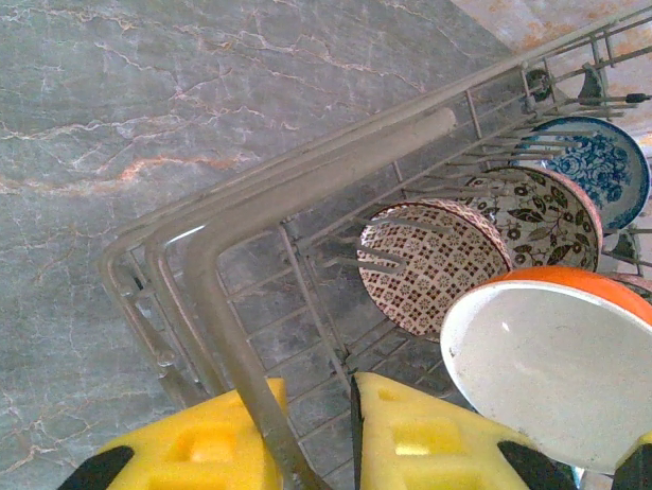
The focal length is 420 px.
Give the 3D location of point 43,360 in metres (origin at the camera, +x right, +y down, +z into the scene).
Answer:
(-0.173, 0.071, 0.252)

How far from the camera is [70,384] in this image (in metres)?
0.260

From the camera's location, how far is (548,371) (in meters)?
0.230

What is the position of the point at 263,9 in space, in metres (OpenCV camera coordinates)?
(-0.049, -0.185, 0.322)

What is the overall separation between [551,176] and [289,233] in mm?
195

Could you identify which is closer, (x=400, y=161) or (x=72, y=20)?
(x=72, y=20)

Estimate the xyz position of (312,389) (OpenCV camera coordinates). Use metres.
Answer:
(-0.011, 0.119, 0.344)

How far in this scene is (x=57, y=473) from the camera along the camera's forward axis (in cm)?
25.7

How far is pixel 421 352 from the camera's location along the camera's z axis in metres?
0.412

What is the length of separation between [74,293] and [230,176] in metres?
0.130

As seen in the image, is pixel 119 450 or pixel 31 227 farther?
pixel 31 227

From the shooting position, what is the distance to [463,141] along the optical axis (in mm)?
434

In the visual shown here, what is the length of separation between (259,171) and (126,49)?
0.119m

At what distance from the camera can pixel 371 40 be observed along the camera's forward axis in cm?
37.7

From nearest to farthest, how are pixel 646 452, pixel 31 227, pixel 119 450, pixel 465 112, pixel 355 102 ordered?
pixel 119 450 < pixel 646 452 < pixel 31 227 < pixel 355 102 < pixel 465 112

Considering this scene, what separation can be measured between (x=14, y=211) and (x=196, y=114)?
130 millimetres

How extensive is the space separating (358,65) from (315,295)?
207 mm

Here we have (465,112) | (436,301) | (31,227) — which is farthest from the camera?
(465,112)

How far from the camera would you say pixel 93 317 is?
26.6 cm

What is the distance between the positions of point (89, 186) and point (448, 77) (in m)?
0.351

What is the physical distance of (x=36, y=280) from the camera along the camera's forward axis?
0.819 ft

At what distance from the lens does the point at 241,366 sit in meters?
0.069

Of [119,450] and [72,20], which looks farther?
[72,20]
